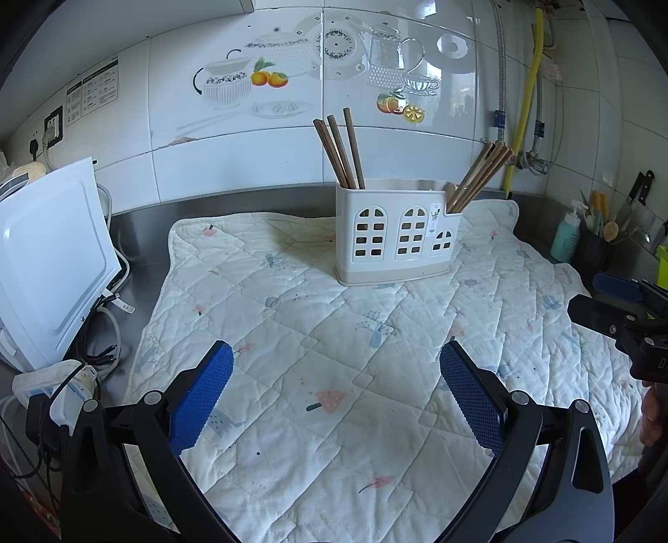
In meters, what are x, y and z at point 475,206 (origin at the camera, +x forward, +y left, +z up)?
(0.504, -0.309, 0.142)

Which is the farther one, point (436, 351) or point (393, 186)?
point (393, 186)

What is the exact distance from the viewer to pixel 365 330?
298 millimetres

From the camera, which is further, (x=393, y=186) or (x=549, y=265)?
(x=549, y=265)

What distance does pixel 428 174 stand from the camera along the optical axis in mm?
492

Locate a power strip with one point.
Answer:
(43, 379)

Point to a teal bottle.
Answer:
[565,235]

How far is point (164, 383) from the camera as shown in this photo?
8.33 inches

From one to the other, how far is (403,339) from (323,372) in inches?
3.99

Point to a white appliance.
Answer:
[45, 259]

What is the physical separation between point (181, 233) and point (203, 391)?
429 millimetres

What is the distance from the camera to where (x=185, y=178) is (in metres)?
0.404

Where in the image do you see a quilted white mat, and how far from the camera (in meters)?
(334, 355), 0.266 meters

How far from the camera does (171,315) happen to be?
305 mm

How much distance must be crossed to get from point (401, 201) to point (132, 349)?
412 mm

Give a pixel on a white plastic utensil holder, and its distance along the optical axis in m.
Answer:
[397, 233], 0.345 m

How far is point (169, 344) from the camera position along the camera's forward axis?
0.857 feet

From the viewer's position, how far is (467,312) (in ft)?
1.057

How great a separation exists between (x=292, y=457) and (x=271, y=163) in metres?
0.441

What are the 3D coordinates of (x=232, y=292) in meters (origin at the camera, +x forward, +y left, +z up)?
(0.357, 0.154, -0.033)

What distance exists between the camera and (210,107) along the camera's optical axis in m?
0.347

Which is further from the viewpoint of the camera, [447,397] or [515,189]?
[515,189]
